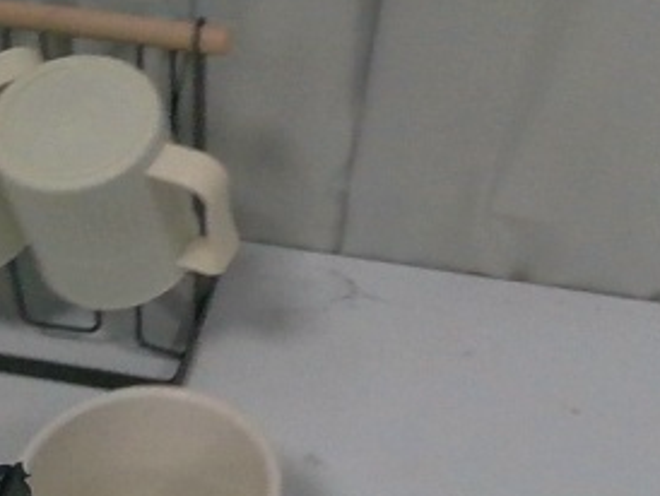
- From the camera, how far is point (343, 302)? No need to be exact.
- I'd say 573 millimeters.
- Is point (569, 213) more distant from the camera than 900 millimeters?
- No.
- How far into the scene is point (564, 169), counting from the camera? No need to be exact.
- Roughly 540 millimeters.
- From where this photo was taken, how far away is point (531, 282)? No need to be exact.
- Estimated at 608 millimeters.
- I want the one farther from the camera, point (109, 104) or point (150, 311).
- I think point (150, 311).
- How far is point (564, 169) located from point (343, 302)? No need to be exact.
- About 149 millimeters.
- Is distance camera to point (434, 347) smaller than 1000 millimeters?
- Yes.
